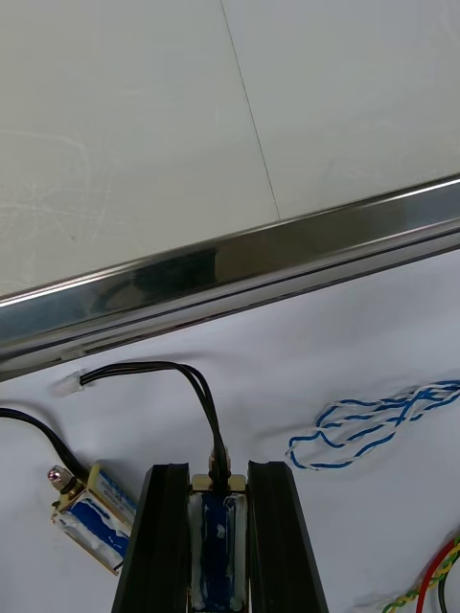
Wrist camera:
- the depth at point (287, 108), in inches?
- 4.9 inches
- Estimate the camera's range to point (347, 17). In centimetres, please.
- 12.3 centimetres
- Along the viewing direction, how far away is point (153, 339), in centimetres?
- 12.6 centimetres
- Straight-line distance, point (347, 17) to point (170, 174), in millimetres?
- 79 millimetres
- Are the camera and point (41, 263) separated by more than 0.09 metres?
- yep
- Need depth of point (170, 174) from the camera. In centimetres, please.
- 12.3 centimetres
